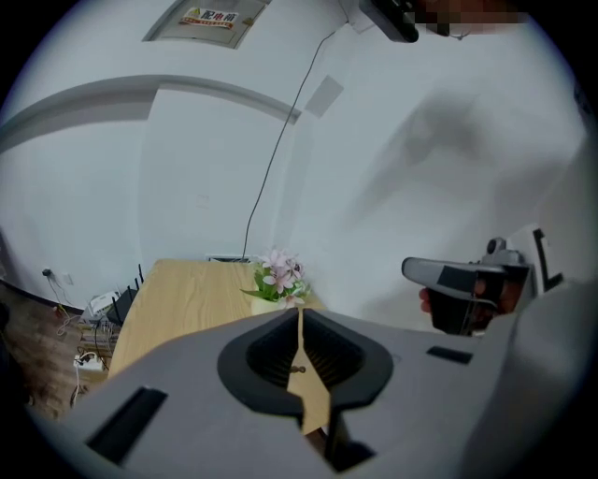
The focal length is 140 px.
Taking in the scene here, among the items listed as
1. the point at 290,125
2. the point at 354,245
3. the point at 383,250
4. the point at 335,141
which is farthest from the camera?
the point at 290,125

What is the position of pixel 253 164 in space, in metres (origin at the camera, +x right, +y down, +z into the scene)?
(-0.202, -0.334, 0.564)

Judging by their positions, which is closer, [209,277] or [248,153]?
[209,277]

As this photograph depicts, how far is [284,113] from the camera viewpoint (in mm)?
516

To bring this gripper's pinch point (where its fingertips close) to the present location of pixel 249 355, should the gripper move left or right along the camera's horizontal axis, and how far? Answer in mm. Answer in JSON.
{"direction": "left", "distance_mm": 30}

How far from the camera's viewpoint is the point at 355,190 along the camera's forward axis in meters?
0.43

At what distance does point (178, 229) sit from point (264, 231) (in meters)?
0.41

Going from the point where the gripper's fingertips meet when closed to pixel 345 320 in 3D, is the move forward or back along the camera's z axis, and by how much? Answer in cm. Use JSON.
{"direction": "back", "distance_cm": 2.7}

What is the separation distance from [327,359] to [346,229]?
0.42m

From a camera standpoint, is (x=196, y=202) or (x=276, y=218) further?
(x=276, y=218)

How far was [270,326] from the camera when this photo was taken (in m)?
0.07

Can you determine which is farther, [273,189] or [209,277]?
[273,189]

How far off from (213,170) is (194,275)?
42.1 cm

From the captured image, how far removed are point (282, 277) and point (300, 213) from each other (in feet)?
1.33

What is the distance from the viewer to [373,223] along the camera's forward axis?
377 mm

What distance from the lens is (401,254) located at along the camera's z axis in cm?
30.9

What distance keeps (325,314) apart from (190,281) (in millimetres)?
497

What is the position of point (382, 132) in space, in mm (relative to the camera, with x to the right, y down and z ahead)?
(251, -325, 329)

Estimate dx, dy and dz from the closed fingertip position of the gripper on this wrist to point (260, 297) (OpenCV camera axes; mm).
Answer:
(-114, 101, 248)

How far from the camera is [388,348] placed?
47 millimetres

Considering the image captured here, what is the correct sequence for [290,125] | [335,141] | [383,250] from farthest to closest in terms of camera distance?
[290,125], [335,141], [383,250]

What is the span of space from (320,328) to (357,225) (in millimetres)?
392

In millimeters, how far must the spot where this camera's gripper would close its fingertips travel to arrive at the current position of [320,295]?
487

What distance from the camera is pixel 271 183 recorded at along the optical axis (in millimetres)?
638

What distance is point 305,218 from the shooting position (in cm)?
65.6

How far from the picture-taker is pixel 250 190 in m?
0.61

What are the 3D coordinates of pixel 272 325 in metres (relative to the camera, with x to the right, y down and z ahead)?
(-0.016, 0.052, 0.077)
